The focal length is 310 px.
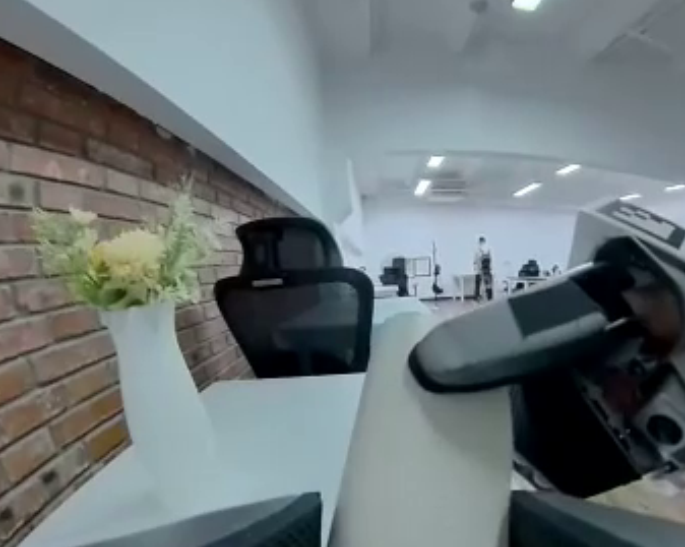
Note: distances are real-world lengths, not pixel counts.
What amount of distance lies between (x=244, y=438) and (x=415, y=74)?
3428mm

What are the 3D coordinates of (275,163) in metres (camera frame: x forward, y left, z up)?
(1.511, 0.327, 0.526)

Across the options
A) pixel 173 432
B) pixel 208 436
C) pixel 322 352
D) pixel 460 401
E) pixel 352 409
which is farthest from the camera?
pixel 322 352

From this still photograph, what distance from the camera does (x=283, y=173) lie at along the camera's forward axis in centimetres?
163.4

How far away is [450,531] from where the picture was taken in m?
0.066

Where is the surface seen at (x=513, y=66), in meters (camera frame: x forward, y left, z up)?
(2.757, -1.648, 2.318)

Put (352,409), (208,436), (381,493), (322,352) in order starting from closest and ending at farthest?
(381,493) < (208,436) < (352,409) < (322,352)

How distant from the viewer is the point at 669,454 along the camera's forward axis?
6.6cm

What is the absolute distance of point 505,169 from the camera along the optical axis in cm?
490.7

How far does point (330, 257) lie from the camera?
34.49 inches

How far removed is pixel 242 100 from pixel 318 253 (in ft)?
2.337

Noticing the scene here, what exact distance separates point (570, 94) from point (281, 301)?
3791 mm

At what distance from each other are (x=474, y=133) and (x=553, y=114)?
0.972 meters

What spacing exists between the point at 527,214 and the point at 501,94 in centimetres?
288.7

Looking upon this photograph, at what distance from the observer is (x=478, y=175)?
197.54 inches

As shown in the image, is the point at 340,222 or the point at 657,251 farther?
the point at 340,222

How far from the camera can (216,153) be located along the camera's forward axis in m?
1.077

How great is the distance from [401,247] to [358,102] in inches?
111.14

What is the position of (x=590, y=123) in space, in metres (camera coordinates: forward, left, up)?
(2.662, -2.595, 1.852)

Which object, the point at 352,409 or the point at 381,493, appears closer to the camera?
the point at 381,493

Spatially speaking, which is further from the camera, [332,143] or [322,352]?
[332,143]

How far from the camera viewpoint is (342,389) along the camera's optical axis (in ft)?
2.089

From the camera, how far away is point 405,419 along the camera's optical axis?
10.0 centimetres
